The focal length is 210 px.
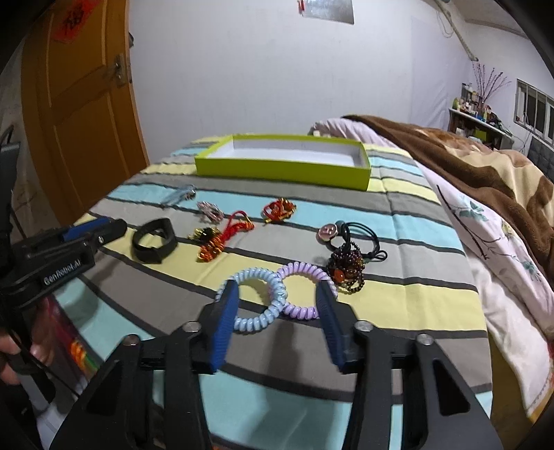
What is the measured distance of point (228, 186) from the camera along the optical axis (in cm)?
30.6

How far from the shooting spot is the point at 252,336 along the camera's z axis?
0.13 m

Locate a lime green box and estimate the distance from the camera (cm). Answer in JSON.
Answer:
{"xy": [280, 170], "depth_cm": 29.7}

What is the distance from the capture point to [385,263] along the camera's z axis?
0.18 metres

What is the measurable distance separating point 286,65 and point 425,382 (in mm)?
1500

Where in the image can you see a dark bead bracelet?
(346, 268)

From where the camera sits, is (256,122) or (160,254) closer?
(160,254)

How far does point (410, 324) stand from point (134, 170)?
1272 mm

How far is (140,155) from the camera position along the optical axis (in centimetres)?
90.2

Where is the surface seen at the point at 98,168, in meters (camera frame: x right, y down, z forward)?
(-1.035, -0.375, 0.882)

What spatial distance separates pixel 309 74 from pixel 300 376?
60.00 inches

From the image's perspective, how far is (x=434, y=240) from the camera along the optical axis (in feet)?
0.64

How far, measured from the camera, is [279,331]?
137mm

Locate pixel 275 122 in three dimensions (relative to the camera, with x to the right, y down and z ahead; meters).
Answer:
(0.000, -0.736, 1.291)

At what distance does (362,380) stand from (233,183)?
30.1cm

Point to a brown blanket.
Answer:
(485, 162)

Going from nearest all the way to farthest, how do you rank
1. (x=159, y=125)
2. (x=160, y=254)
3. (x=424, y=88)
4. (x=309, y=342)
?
1. (x=309, y=342)
2. (x=160, y=254)
3. (x=159, y=125)
4. (x=424, y=88)

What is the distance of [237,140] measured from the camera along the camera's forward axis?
438 millimetres

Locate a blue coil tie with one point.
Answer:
[258, 297]

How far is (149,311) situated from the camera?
0.478 feet

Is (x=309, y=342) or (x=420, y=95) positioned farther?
(x=420, y=95)

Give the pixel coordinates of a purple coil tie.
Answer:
[305, 280]
